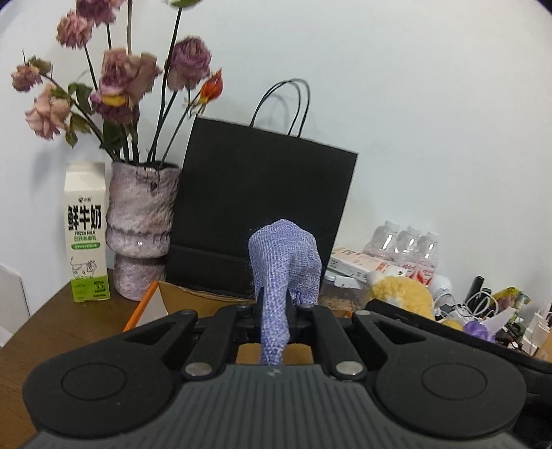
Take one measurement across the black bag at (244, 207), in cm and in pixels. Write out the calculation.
Physical span ≈ 24.8 cm
Endpoints: (178, 191), (336, 231)
Apparent span = √((336 - 178)² + (231 - 191)²) = 163 px
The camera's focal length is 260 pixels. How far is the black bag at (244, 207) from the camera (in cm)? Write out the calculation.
Depth = focal length · physical span / apparent span = 260 · 24.8 / 163 = 39.6 cm
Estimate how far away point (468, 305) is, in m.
0.565
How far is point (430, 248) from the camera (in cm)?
51.4
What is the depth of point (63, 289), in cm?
34.9
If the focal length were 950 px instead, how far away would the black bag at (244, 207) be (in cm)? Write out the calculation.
Depth = focal length · physical span / apparent span = 950 · 24.8 / 163 = 144.5 cm
